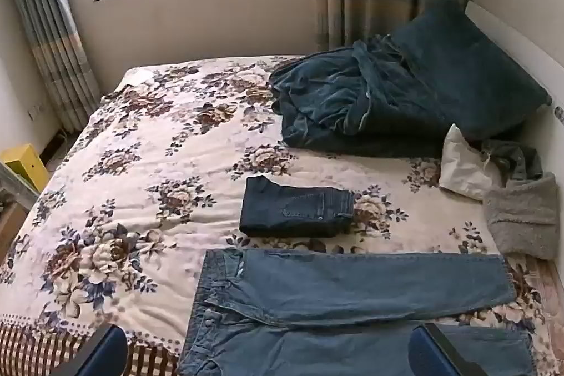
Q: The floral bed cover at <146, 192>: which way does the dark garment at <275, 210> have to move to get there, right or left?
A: left
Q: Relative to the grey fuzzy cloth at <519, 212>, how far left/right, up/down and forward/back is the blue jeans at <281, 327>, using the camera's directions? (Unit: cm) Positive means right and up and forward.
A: (-77.3, -28.5, -8.9)
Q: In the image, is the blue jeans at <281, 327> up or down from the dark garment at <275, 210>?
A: down
